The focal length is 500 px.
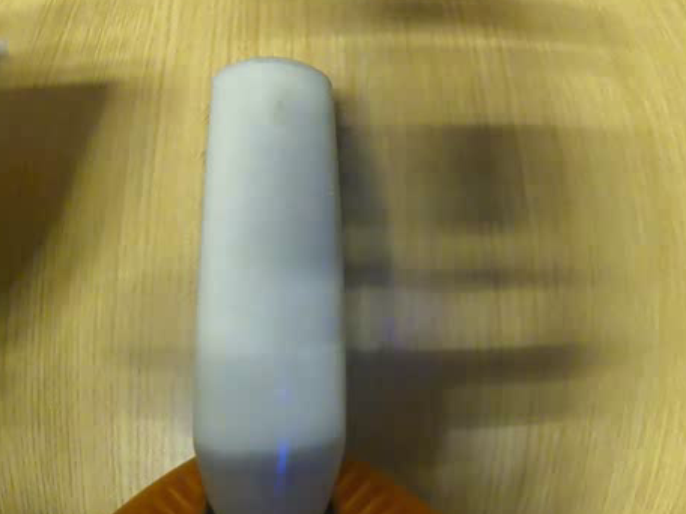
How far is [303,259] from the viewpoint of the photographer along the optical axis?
0.364 feet

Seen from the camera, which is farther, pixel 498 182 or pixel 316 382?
pixel 498 182

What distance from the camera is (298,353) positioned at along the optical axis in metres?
0.105

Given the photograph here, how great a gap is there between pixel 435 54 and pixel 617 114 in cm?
7.3

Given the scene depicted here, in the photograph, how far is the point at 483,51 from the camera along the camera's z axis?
0.508 ft

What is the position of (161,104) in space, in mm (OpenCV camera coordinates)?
(-64, -63, 156)

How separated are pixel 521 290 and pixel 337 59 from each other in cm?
10.7

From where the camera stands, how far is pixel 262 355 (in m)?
0.103

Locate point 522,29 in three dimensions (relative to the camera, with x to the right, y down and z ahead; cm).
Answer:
(7.3, -9.6, 15.6)

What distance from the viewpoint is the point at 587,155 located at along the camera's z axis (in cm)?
14.9

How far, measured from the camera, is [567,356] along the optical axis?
0.471 feet

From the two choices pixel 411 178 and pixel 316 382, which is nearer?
pixel 316 382

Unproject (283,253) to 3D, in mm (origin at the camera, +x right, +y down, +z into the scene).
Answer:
(-14, -1, 110)

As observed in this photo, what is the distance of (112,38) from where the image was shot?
161 mm

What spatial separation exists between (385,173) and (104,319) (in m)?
0.109

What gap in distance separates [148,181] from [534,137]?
134 mm

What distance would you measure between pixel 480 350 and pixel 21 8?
26.1 centimetres

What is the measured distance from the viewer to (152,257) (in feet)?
0.489

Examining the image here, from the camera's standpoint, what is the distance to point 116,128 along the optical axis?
0.155m

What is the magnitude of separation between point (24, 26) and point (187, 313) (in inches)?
6.84

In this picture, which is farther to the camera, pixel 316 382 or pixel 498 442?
pixel 498 442
